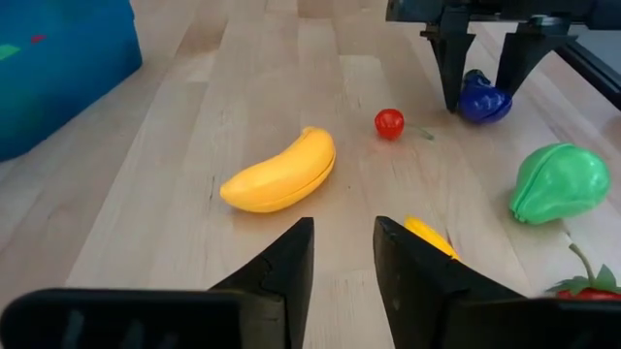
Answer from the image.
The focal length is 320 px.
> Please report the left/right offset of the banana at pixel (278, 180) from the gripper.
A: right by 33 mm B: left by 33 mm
B
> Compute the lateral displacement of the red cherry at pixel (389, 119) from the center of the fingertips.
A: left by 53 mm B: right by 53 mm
B
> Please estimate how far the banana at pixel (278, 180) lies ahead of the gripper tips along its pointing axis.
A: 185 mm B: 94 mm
B
